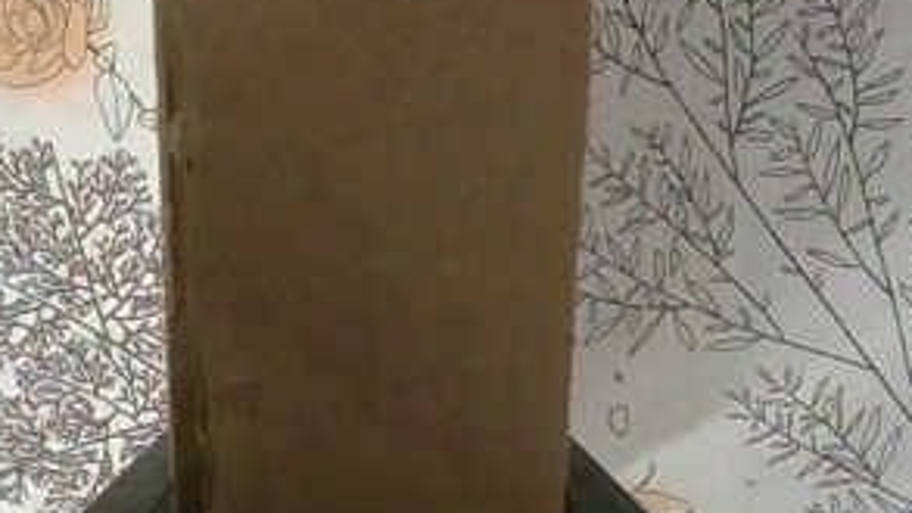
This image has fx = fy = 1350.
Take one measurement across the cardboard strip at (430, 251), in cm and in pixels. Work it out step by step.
Physical size ≈ 2.8 cm
Endpoints: (172, 251), (574, 251)
Apparent size = 574 − 172 = 402 px
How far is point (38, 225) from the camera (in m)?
0.24
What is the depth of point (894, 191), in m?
0.22
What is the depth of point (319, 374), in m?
0.10
